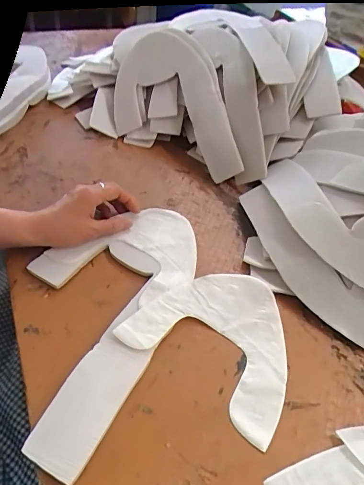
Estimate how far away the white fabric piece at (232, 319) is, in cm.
43.4
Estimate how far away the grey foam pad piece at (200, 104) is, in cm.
67.5
